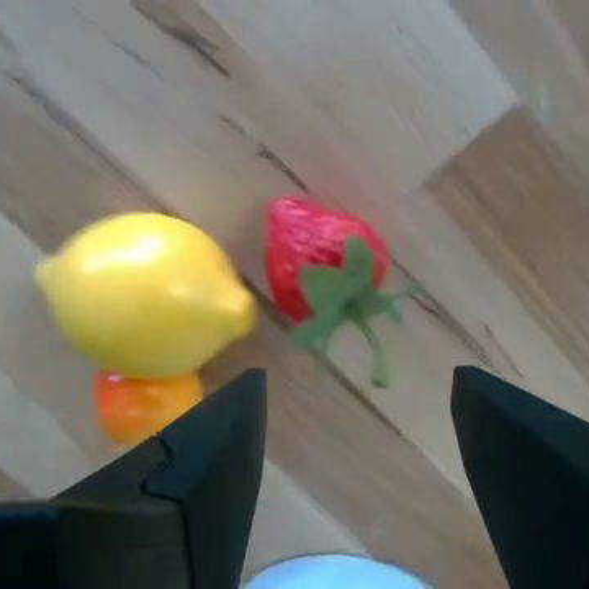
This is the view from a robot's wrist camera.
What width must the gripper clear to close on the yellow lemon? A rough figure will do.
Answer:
Around 0.05m across.
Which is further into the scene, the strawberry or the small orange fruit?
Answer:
The small orange fruit is more distant.
